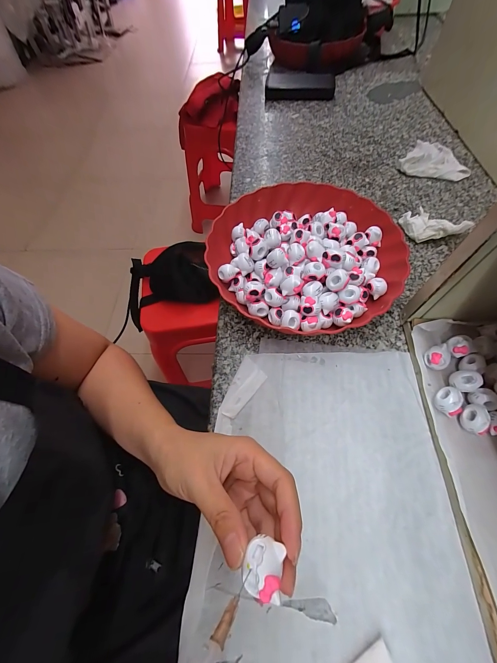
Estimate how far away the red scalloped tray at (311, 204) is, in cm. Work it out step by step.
Edges: (205, 258), (408, 258)
Actual size ≈ 27.1 cm
Size in pixels = 408 - 205 = 203 px
Focal length ≈ 260 px
Distance from the camera = focal length × actual size / size in pixels = 260 × 27.1 / 203 = 34.7 cm
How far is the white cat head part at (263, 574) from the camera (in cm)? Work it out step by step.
Edges: (266, 535), (259, 602)
Actual size ≈ 3.5 cm
Size in pixels = √((266 - 259)² + (602 - 535)²) = 67 px
Distance from the camera = focal length × actual size / size in pixels = 260 × 3.5 / 67 = 13.6 cm
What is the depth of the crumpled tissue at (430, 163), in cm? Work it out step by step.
Edges: (398, 162), (470, 171)
Actual size ≈ 12.9 cm
Size in pixels = √((470 - 398)² + (171 - 162)²) = 73 px
Distance from the camera = focal length × actual size / size in pixels = 260 × 12.9 / 73 = 45.9 cm
